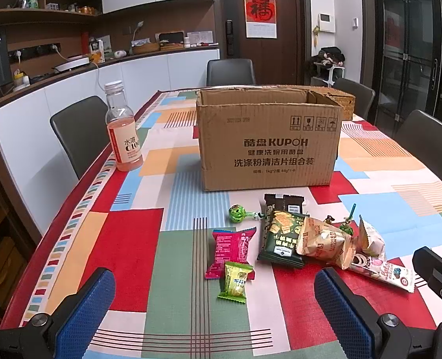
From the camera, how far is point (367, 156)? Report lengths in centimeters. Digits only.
52.7
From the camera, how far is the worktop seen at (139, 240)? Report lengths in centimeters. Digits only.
32.3
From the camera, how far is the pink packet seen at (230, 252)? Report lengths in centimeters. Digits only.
26.5
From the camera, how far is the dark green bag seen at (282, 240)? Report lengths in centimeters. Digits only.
27.7
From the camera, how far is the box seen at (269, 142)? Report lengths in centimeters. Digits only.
36.6
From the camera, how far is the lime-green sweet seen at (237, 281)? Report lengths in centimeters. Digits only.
24.2
